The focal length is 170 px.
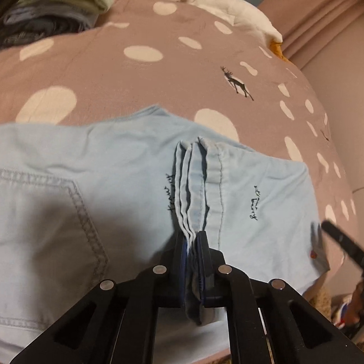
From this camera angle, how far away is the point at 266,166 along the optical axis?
19.1cm

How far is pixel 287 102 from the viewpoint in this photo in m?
0.44

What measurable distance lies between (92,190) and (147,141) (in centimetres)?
6.0

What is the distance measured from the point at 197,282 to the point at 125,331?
69 mm

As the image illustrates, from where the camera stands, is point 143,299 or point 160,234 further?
point 160,234

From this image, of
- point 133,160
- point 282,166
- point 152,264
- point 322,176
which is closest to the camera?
point 152,264

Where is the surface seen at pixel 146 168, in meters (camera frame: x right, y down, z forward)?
(-0.026, -0.010, 0.129)

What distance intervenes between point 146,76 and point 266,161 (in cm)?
18.7

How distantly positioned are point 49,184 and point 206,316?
0.453 feet

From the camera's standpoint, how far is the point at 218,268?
3.05 inches

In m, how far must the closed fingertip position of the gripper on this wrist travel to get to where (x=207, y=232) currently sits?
0.01

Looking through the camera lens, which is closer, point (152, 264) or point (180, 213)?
point (152, 264)

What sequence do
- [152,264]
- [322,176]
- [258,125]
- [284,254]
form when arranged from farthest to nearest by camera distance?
[322,176], [258,125], [284,254], [152,264]

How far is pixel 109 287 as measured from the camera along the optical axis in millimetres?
62

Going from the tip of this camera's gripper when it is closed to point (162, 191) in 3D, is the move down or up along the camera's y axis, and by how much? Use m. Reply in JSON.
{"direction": "up", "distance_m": 0.035}

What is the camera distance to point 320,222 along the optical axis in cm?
23.9

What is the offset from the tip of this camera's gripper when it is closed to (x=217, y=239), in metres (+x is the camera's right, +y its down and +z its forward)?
(0.022, 0.004, 0.004)

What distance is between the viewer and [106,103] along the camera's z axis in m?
0.15

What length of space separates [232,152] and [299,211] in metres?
0.14

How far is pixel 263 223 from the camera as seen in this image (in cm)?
16.3

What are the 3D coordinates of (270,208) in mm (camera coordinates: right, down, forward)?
(100, 29, 175)

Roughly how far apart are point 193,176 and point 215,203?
0.03 m

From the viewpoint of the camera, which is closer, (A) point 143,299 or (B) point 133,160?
(A) point 143,299

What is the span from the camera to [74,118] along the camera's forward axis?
12.7cm

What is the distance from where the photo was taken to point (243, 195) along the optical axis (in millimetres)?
162

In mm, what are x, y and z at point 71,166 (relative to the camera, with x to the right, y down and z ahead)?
(-74, -12, 98)

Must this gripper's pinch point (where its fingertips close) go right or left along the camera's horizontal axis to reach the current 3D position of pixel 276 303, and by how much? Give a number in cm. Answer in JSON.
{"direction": "right", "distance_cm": 3.1}
